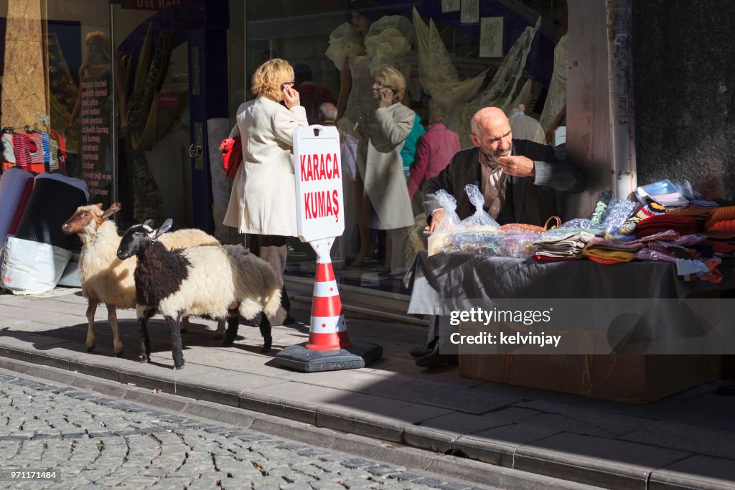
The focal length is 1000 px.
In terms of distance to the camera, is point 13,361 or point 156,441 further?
point 13,361

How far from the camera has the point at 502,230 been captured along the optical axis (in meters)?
6.71

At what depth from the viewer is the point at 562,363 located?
6.51 meters

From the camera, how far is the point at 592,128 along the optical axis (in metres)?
7.04

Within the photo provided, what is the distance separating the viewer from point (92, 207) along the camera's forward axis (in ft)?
26.4

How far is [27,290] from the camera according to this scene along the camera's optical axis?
38.2 feet

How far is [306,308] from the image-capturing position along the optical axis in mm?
10094

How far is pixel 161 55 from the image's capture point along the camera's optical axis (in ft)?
42.3

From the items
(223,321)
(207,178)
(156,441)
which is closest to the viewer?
(156,441)

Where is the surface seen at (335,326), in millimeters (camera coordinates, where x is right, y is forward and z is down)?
(-239, 7504, 607)

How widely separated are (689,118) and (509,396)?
2205 millimetres

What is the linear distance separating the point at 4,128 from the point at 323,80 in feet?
19.9

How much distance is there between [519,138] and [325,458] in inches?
136

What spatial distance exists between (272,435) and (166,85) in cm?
770

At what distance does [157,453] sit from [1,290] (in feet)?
23.1

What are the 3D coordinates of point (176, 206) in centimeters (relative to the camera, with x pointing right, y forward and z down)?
(-251, 1314, -50)

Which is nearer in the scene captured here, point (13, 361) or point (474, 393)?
point (474, 393)

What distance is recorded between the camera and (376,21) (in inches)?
371

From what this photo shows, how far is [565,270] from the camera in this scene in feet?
20.1

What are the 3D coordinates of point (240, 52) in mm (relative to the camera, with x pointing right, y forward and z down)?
(-1419, 11172, -2142)

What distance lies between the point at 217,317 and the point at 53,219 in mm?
4675

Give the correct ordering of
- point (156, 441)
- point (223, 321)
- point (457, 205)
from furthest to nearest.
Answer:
point (223, 321)
point (457, 205)
point (156, 441)

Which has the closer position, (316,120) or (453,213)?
(453,213)
